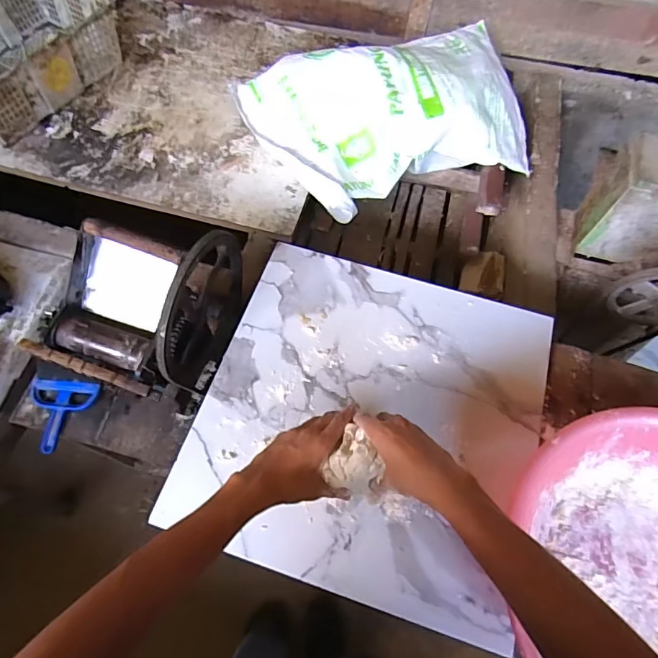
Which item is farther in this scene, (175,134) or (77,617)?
(175,134)

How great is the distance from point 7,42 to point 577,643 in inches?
73.72

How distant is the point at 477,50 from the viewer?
119.2 centimetres

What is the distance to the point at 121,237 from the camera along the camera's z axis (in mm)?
718

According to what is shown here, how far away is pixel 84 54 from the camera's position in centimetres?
125.1

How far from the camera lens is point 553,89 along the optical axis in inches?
54.16

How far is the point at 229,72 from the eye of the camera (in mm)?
1375

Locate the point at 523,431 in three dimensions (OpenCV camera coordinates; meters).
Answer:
(0.293, 0.154, 0.689)

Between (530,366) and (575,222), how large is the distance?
545mm

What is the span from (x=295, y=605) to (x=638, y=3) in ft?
6.437

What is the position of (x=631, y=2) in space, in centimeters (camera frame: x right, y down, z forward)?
(85.9, -92.8, 130.2)

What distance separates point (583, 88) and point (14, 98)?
5.427ft

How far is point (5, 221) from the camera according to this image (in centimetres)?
113.8

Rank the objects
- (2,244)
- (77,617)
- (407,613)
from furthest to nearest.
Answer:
(2,244) → (407,613) → (77,617)

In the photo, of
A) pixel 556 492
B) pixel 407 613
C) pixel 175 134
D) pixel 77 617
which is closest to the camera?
pixel 77 617

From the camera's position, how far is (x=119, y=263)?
108.8 cm

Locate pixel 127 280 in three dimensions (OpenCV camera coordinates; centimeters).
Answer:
(-48.9, -11.8, 110.9)

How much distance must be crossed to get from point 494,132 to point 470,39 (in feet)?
1.042

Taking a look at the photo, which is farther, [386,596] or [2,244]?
[2,244]

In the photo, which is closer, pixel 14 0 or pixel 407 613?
pixel 407 613

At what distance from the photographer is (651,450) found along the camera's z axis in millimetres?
628

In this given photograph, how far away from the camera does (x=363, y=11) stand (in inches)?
57.53

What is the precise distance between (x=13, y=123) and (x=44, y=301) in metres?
0.510
